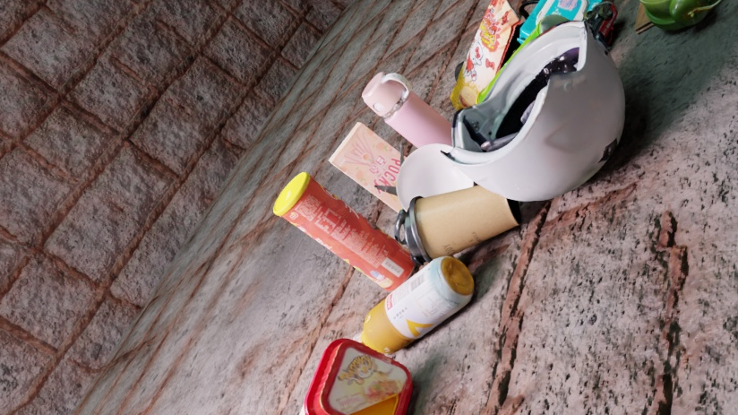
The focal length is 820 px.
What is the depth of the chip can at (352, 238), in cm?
119.1
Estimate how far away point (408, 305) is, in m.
1.008
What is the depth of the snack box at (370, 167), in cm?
138.4
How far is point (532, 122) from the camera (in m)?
0.921
